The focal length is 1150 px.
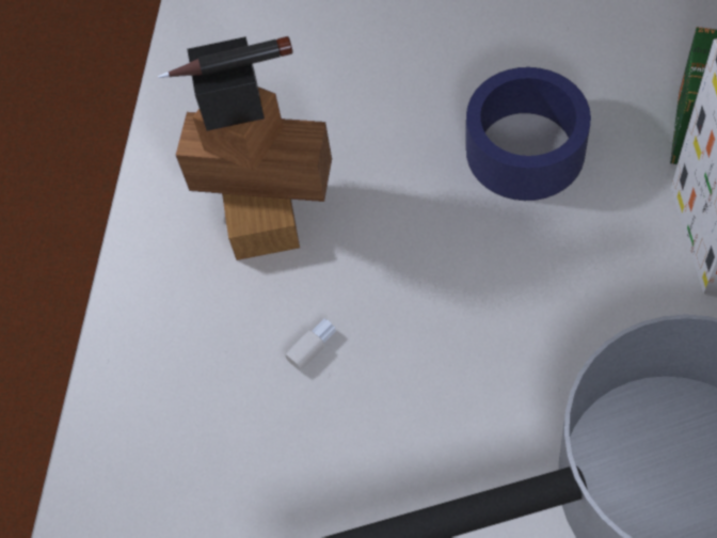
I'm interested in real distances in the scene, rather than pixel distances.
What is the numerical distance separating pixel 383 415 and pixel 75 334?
1182 mm

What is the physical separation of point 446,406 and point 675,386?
16.9 cm

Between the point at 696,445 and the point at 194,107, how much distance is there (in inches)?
19.79

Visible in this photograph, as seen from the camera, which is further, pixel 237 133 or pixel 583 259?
pixel 583 259

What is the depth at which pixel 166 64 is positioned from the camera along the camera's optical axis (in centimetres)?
102.9

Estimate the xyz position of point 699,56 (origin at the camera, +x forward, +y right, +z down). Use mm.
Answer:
(882, 263, -164)

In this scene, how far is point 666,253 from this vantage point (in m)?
0.897

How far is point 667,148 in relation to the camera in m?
0.944

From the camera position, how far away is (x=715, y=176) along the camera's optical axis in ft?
2.642

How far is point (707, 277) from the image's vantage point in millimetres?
859

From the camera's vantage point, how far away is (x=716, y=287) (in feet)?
2.857

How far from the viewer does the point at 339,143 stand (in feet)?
3.191

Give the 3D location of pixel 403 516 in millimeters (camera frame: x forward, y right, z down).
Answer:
(699, 28, 150)

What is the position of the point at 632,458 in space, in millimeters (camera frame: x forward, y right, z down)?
(816, 195, 135)

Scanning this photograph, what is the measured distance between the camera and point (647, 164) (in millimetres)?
938

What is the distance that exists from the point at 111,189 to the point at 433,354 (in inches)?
51.46

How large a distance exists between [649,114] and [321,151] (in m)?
0.289

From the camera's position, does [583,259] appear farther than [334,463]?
Yes

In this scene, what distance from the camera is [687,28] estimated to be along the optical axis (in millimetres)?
1003

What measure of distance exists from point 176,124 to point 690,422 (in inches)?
19.35
